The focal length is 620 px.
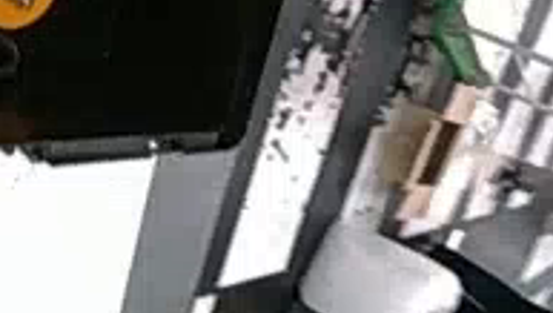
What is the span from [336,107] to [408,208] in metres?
0.72

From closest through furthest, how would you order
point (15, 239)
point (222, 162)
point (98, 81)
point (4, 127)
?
point (4, 127) < point (98, 81) < point (15, 239) < point (222, 162)

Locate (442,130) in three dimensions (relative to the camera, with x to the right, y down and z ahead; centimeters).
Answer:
(72.1, -11.5, 283.0)

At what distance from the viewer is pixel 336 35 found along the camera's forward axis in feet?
6.99

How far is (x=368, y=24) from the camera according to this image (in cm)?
227.3

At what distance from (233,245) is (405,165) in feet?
3.17

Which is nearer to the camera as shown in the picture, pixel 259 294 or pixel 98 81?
pixel 98 81

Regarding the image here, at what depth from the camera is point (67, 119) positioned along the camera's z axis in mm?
328

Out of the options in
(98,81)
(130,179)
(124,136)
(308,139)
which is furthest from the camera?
(308,139)

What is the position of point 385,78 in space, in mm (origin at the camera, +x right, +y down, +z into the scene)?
(427, -311, 2548)

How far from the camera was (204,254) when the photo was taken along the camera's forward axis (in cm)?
203.4

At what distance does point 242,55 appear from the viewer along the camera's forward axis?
1.281 feet

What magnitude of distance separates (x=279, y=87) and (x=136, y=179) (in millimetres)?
1462

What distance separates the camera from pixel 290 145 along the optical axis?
85.60 inches

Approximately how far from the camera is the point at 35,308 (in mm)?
521

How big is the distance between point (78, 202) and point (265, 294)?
2018 millimetres

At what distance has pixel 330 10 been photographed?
205.0 cm

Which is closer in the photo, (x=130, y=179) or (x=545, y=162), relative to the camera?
(x=130, y=179)

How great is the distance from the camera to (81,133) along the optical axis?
0.32m

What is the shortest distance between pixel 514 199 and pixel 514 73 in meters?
1.47

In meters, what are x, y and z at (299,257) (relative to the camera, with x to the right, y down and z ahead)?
(0.085, 0.408, 2.556)

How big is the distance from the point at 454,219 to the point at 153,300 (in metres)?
2.56

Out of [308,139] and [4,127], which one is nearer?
[4,127]
